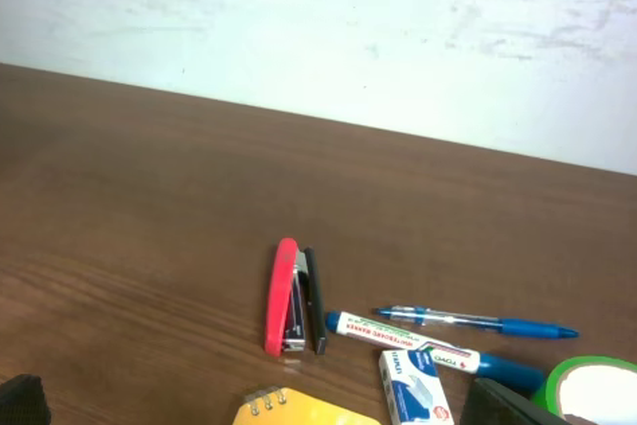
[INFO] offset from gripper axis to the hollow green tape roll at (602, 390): 197 mm right, 111 mm down
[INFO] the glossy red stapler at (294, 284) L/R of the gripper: right
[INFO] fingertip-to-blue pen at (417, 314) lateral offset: 116 mm right
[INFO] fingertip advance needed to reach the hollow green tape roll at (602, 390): 117 mm
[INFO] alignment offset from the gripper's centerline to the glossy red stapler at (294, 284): 27 mm right, 94 mm down
